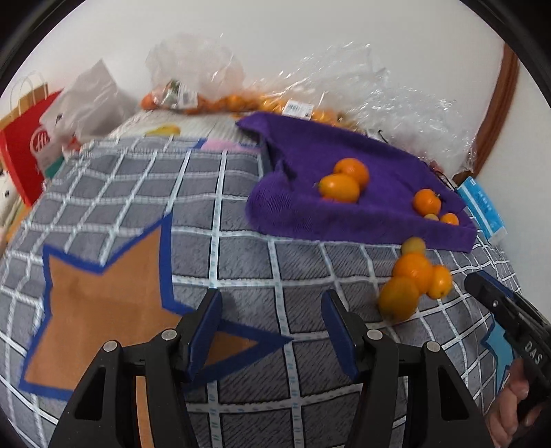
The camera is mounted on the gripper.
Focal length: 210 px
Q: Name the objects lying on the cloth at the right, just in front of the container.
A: Small orange fruits
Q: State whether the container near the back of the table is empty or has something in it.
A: It has a few fruits in it, with much of its space empty.
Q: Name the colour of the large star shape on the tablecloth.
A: Brownish orange with a blue border
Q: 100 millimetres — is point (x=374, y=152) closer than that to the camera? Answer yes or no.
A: No.
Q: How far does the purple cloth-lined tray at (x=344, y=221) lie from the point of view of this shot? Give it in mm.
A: ~160 millimetres.
